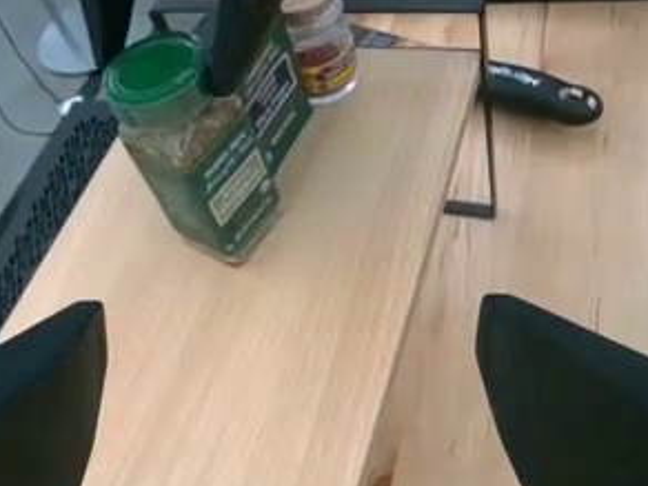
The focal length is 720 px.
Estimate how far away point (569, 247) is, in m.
0.468
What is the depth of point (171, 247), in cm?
37.0
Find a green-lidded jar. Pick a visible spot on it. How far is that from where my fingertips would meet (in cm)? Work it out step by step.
Where the fingertips would meet: at (303, 333), depth ≈ 11.0 cm
Green-lidded jar: at (189, 134), depth ≈ 29.3 cm
Forward = object depth - fingertip depth = 29.3 - 11.0 = 18.3 cm
Right of the fingertips ≈ -2.9 cm
Down from the fingertips ≈ -4.9 cm
Distance = √(forward² + right² + down²) = √(18.3² + (-2.9)² + (-4.9)²) = 19.2 cm
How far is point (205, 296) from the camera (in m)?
0.345
